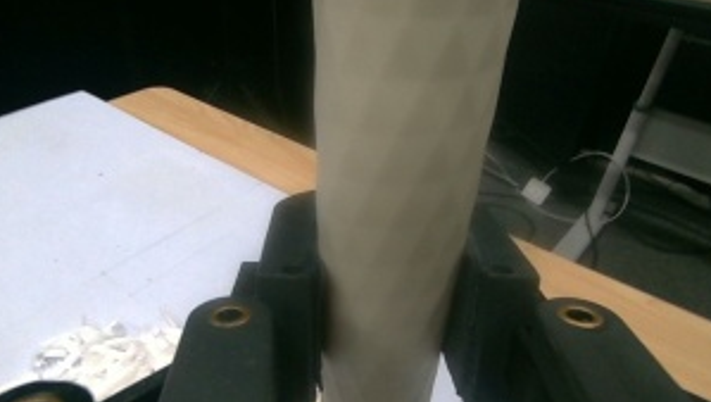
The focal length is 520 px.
The 3D distance between the surface at (419,260) and the surface at (526,91) comes to 177.6cm.
Weighing the surface at (3,32) against the surface at (552,203) for camera distance, the nearer is the surface at (3,32).
The surface at (526,91) lies at roughly 172.5cm from the camera.
Of the surface at (598,239) and the surface at (545,372), the camera is closer to the surface at (545,372).
